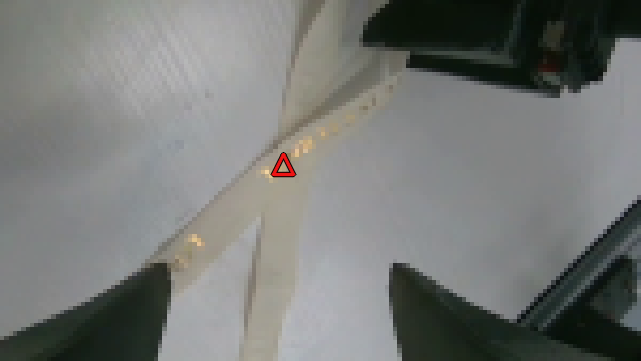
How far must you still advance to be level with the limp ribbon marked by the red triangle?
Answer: 11 cm
